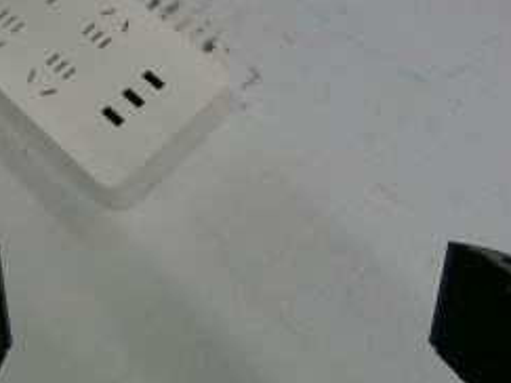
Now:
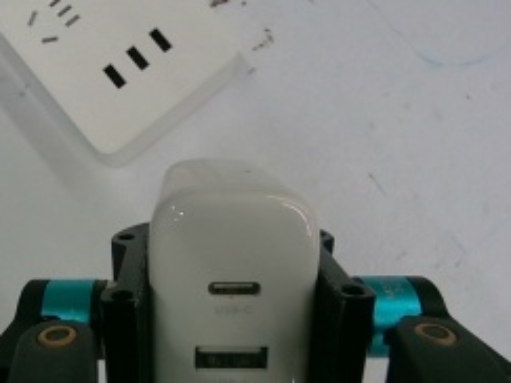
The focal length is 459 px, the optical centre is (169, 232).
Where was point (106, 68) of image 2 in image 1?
[104, 110]
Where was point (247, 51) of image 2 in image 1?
[237, 89]
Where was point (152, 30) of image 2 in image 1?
[145, 72]
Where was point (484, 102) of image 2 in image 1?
[475, 105]
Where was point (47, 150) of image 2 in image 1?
[52, 201]
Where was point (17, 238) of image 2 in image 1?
[26, 292]
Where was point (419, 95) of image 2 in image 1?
[410, 107]
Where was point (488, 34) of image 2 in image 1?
[462, 48]
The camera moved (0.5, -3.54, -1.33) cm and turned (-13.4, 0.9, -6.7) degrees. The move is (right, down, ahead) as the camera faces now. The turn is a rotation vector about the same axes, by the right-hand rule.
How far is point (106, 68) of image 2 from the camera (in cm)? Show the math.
In image 1: (104, 110)
Lens distortion: small
With the camera's turn undone = (104, 110) rotated by (13.4, -0.9, 6.7) degrees = (113, -23)
Parallax in y = -23 - 68 = -91 px
Pixels from centre = -23 - 232 = -255 px
Depth = (focal length * move down - pixels from centre * move ahead) / parallax = (459 * (-3.54) - (-255) * (-1.33)) / (-91) = (-1624.86 - 339.15) / (-91) = -1964.01 / (-91) = 21.6 cm
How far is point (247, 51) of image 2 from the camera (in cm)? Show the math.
In image 1: (237, 89)
Lens distortion: small
With the camera's turn undone = (237, 89) rotated by (13.4, -0.9, 6.7) degrees = (261, -30)
Parallax in y = -30 - 51 = -81 px
Pixels from centre = -30 - 232 = -262 px
Depth = (focal length * move down - pixels from centre * move ahead) / parallax = (459 * (-3.54) - (-262) * (-1.33)) / (-81) = (-1624.86 - 348.46) / (-81) = -1973.32 / (-81) = 24.4 cm
